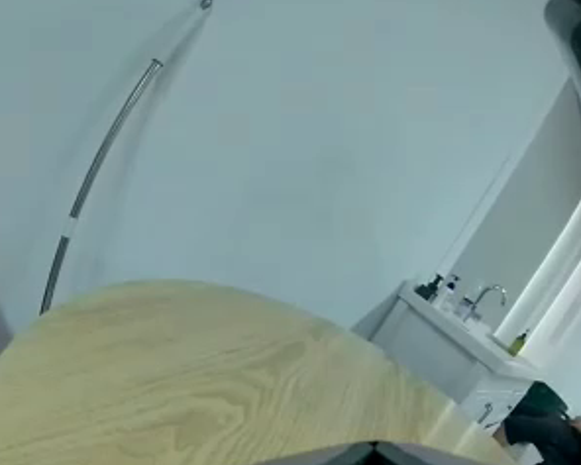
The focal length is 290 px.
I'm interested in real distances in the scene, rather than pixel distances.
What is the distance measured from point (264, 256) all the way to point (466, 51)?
89.2cm

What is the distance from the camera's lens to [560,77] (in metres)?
0.998

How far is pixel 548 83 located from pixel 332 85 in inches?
42.67

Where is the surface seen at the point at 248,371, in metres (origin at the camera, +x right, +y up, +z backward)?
(-0.046, -0.133, -0.274)

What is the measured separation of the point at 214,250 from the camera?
29.92 inches

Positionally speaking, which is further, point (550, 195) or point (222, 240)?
point (550, 195)

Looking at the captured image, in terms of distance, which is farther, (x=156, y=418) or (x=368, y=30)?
(x=368, y=30)

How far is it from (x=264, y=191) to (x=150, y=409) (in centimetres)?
61.8

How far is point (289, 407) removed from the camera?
0.799 ft

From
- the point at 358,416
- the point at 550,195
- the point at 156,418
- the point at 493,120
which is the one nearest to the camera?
the point at 156,418

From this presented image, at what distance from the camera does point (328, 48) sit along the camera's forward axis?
691mm

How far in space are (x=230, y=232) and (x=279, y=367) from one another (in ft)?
1.636

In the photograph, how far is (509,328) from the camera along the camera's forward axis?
191.0cm

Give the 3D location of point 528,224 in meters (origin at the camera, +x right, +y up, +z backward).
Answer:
(1.480, 0.121, -1.511)

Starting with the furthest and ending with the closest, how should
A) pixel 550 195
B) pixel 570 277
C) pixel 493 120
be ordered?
1. pixel 570 277
2. pixel 550 195
3. pixel 493 120

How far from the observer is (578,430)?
0.854 metres

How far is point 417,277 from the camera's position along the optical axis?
3.531 feet

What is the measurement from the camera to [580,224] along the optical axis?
1.785 metres

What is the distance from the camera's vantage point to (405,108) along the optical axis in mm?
813

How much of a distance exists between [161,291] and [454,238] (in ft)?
3.568

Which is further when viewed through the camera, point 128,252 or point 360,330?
point 360,330

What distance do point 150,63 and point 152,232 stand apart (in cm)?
35.0

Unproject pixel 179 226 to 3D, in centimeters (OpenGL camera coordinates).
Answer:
(-25.7, 1.8, -71.1)
